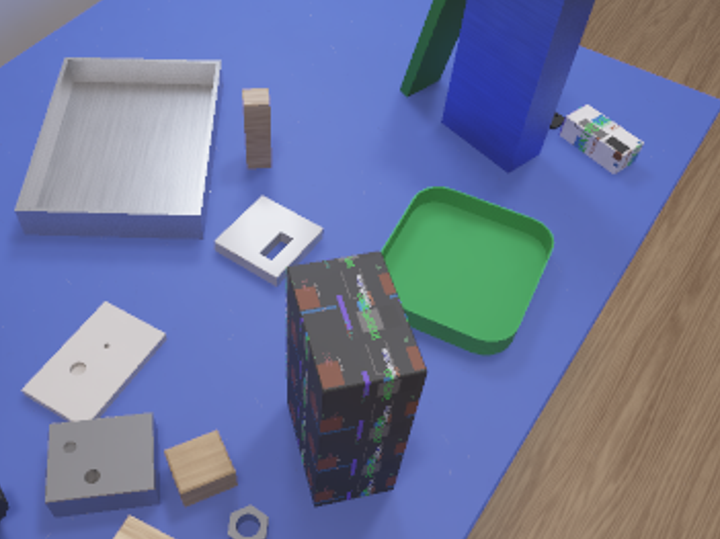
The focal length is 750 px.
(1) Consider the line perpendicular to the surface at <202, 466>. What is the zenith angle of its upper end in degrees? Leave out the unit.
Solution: 0
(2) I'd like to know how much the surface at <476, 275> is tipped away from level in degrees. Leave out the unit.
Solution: 0
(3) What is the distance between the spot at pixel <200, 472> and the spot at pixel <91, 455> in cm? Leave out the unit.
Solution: 8
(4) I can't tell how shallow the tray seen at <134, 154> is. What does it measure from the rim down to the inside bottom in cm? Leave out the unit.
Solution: 3
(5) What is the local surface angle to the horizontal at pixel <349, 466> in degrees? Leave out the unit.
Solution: 90
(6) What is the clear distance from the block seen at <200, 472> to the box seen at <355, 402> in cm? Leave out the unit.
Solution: 5
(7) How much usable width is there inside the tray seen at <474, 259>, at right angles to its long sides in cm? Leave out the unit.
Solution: 13
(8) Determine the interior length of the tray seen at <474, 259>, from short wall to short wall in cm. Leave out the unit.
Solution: 14
